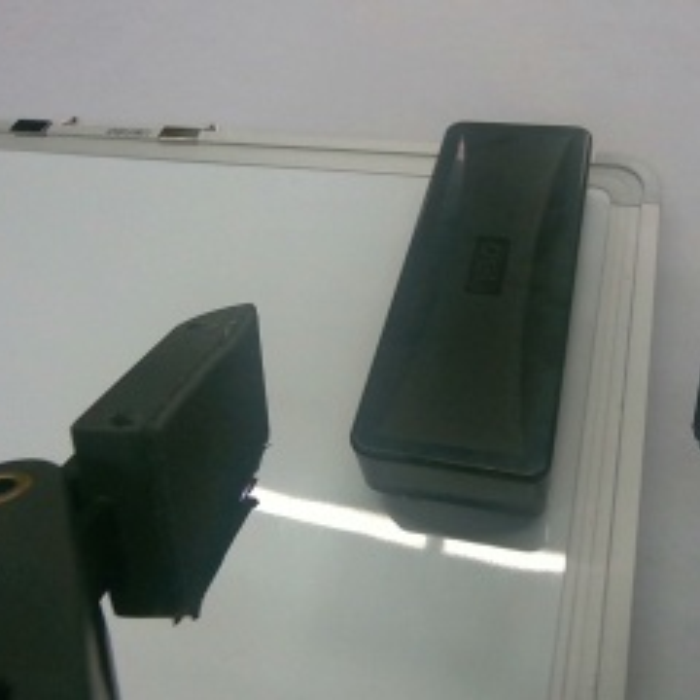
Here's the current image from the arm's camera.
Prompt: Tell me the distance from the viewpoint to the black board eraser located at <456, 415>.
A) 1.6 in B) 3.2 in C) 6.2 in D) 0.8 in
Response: C

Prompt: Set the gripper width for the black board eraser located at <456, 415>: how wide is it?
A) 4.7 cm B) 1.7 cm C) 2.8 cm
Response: A

